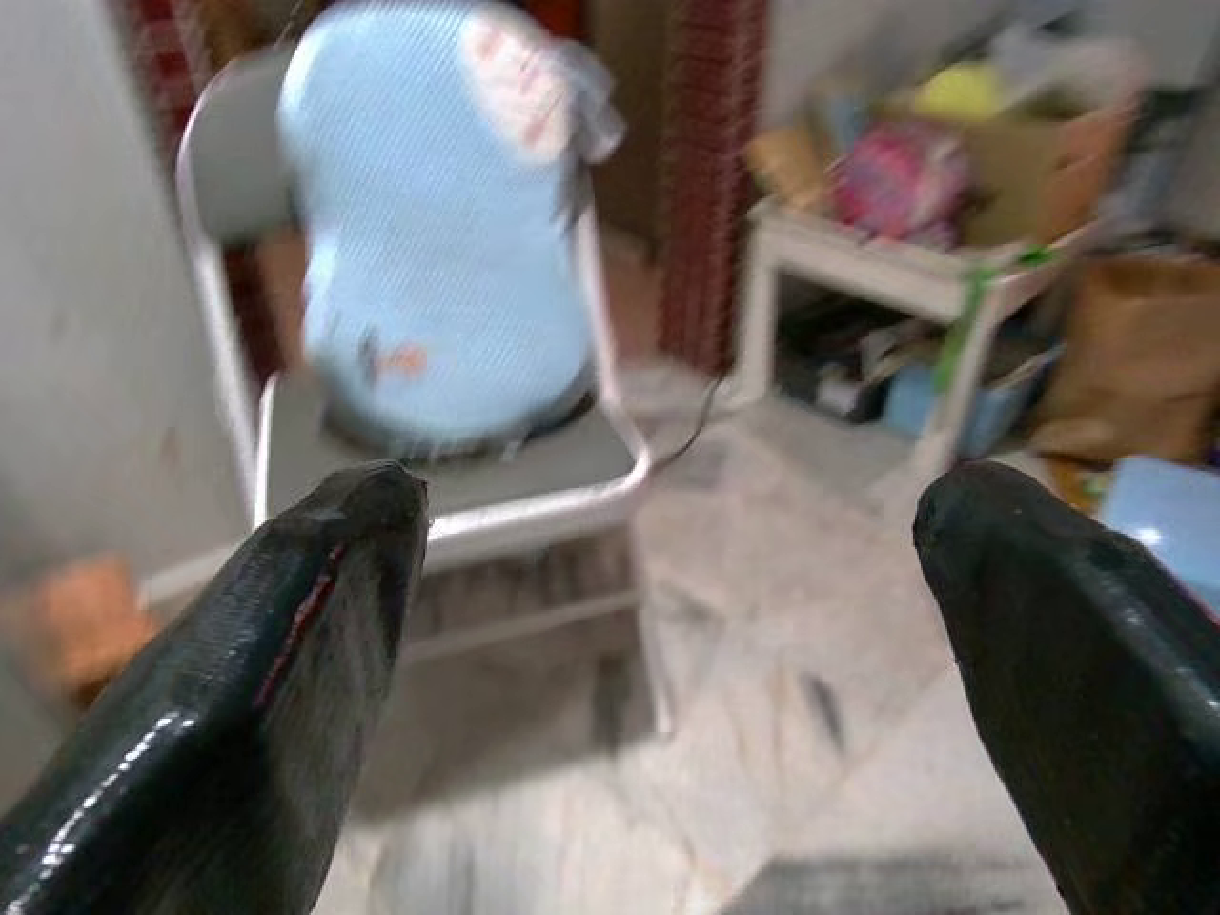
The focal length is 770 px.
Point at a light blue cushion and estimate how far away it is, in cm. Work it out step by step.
Position in the image: (447, 323)
Edge pixels: (306, 228), (571, 222)
Size in the image = √((571 − 306)² + (228 − 222)²) = 265 px
Real size ≈ 28.1 cm
Depth = focal length × real size / size in the image = 770 × 28.1 / 265 = 81.6 cm
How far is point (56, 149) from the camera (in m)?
0.831
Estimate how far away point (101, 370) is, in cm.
93.2
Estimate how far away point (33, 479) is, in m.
0.930
